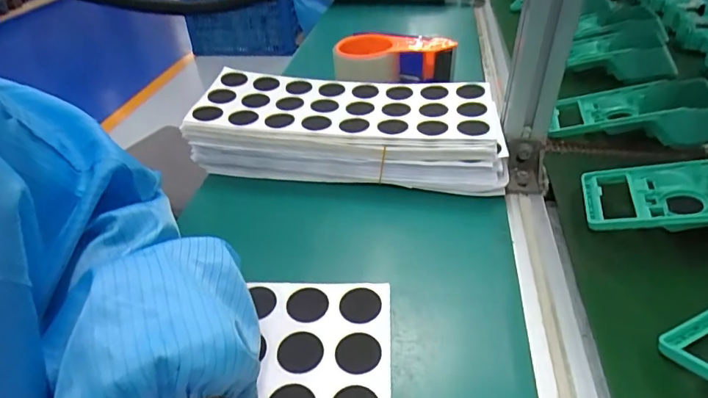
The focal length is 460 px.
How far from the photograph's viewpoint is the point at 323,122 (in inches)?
17.49

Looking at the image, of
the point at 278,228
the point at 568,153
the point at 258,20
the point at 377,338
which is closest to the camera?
the point at 377,338

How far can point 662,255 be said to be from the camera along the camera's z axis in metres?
0.391

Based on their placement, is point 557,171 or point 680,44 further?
point 680,44

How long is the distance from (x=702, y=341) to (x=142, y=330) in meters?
0.348

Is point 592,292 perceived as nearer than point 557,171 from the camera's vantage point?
Yes

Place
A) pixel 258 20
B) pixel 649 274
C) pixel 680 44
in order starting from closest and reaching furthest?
pixel 649 274 → pixel 680 44 → pixel 258 20

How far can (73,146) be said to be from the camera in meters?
0.293

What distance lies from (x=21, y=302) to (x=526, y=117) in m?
0.431

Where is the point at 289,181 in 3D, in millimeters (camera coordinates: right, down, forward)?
(-66, -18, 462)

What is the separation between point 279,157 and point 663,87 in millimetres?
458

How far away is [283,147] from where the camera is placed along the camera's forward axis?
443mm

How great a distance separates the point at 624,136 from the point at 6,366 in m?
0.594

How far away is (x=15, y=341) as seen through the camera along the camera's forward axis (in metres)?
0.185

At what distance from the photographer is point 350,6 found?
3.300 ft

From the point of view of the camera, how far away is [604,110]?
0.563 m

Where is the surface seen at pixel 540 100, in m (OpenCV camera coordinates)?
(0.187, -0.099, 0.460)

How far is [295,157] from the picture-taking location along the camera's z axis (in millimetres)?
446

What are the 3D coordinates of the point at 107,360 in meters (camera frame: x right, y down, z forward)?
(-0.102, 0.067, 0.191)

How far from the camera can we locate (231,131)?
447mm

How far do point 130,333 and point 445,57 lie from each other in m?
0.555

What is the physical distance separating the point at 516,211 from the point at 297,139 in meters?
0.216

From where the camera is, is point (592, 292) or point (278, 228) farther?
point (278, 228)
